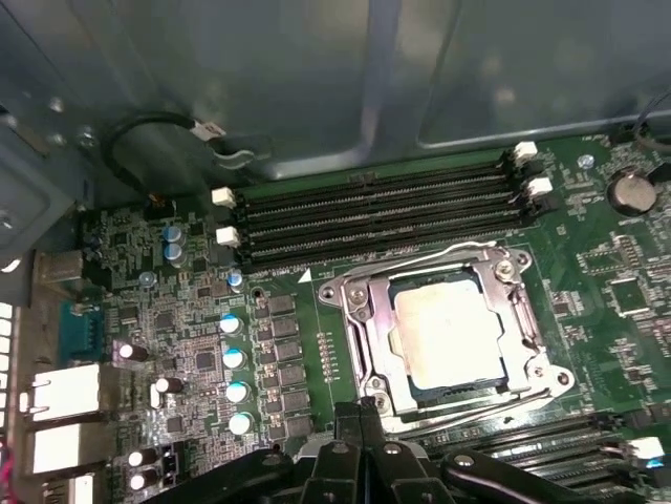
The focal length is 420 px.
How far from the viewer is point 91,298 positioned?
0.188m

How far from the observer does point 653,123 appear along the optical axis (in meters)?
0.227

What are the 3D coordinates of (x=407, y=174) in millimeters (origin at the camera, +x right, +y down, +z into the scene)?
(37, -41, 211)

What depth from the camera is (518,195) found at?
0.655 feet

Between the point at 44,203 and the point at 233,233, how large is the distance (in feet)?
0.228

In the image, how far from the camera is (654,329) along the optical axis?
7.42 inches

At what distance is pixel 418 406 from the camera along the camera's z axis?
173 millimetres

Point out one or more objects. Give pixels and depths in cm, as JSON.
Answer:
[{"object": "case wall", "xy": [316, 74], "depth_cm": 15.6}, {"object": "cpu cover", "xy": [369, 340], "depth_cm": 18.0}]

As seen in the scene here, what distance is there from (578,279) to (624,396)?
5.3 centimetres

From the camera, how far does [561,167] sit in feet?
0.712

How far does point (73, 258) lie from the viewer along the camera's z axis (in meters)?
0.170

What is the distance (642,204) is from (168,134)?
8.79 inches

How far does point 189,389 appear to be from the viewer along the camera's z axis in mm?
177

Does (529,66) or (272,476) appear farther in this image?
(529,66)

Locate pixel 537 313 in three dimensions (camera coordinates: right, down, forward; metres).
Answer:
(0.094, 0.026, 0.190)

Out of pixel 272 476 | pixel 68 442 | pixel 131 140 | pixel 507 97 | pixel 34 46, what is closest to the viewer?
pixel 272 476

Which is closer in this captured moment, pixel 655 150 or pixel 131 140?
pixel 131 140

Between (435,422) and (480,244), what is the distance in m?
0.083
